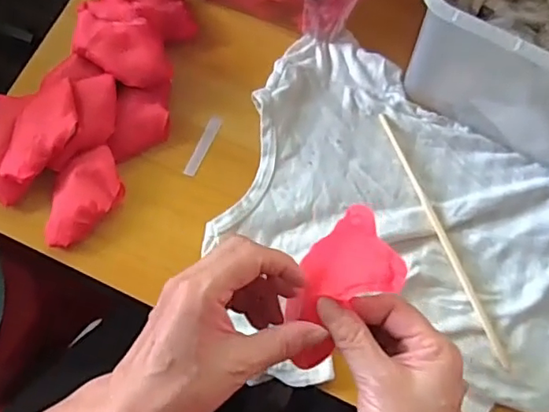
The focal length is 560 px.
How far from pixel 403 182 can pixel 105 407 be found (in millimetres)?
310

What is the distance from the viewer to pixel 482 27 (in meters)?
0.391

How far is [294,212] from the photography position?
47.3 centimetres

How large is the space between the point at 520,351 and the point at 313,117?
0.250 metres

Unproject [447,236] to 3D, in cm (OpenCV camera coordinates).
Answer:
(14.2, 2.5, 48.7)

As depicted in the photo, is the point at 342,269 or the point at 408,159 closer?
the point at 342,269

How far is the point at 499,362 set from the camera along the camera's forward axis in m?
0.460

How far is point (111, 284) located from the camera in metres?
0.454

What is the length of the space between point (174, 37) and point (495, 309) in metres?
0.354

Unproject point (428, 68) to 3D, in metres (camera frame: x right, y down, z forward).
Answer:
(0.126, -0.114, 0.477)

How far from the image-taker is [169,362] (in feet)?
1.002

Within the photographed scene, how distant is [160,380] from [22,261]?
1.364ft

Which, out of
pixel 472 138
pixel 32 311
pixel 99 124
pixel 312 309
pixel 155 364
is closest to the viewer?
pixel 155 364

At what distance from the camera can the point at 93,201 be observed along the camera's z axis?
0.446 metres

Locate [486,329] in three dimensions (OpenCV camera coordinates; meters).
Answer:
(0.164, 0.096, 0.466)

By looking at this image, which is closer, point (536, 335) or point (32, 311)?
point (536, 335)

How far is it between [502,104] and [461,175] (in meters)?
0.069

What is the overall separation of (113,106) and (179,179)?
8.5 cm

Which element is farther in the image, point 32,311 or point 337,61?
point 32,311

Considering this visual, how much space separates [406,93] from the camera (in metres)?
0.519

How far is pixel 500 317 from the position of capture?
1.541ft

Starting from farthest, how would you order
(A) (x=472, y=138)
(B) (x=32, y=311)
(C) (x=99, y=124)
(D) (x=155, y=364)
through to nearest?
(B) (x=32, y=311)
(A) (x=472, y=138)
(C) (x=99, y=124)
(D) (x=155, y=364)

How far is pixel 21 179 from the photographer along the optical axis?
0.441m
